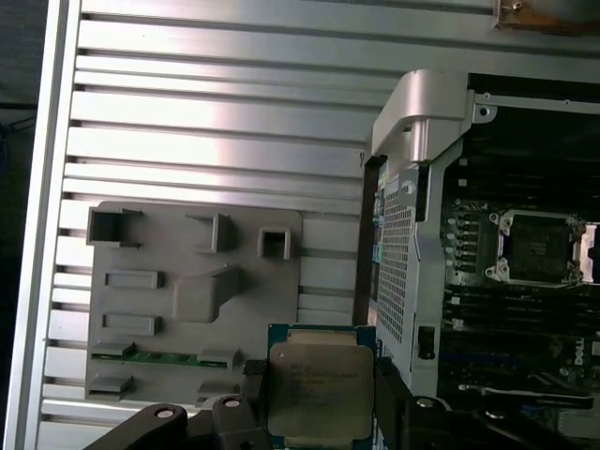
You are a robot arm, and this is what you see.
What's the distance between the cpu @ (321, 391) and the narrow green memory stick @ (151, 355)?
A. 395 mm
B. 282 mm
B
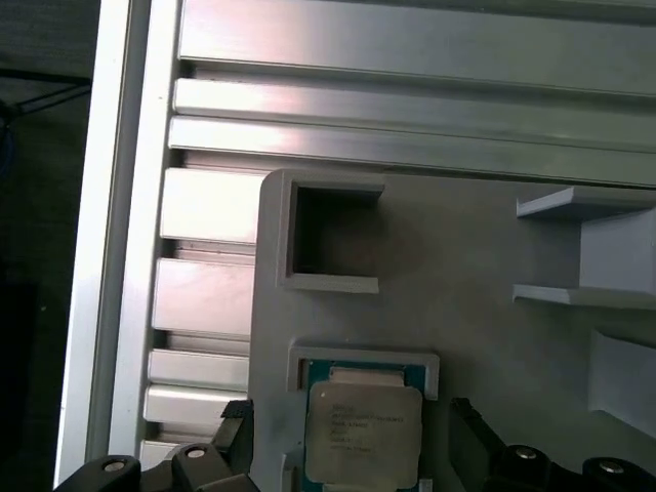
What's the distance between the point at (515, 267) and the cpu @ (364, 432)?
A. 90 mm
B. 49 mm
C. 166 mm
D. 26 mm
A
